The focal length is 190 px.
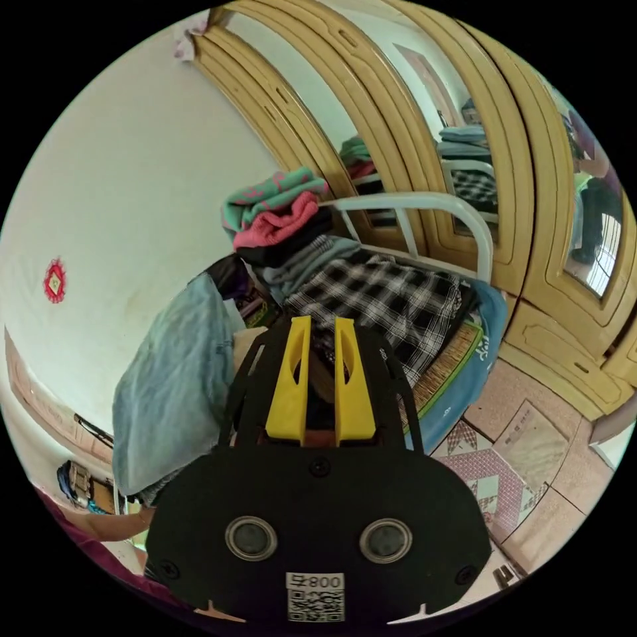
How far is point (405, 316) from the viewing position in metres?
0.390

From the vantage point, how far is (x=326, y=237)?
633 millimetres

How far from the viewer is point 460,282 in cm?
33.4

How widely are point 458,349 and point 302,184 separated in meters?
0.657

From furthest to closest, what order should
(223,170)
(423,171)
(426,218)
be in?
(223,170) → (426,218) → (423,171)

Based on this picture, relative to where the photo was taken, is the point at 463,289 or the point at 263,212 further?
the point at 263,212

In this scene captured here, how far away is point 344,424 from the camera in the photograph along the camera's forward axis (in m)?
0.062

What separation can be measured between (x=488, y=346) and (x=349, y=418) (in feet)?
1.330

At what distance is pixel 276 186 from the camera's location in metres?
0.501

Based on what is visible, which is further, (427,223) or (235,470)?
(427,223)

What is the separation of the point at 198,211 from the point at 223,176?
25.6 centimetres

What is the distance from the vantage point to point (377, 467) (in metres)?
0.044

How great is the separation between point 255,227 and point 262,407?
0.597 meters

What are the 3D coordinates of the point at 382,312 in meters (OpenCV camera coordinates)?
(0.145, -0.026, 0.429)

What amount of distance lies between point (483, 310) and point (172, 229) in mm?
1380

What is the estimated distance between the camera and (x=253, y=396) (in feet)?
0.230

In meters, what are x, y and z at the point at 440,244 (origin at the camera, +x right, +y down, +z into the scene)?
(0.397, -0.264, 0.512)

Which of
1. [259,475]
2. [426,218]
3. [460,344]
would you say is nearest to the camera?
[259,475]

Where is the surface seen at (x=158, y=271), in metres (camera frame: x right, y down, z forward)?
(-0.970, -0.313, 0.829)

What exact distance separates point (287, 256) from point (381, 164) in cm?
45.9

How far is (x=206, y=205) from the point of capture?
0.828m

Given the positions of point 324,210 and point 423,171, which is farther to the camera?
point 324,210

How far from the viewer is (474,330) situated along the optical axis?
30.3cm
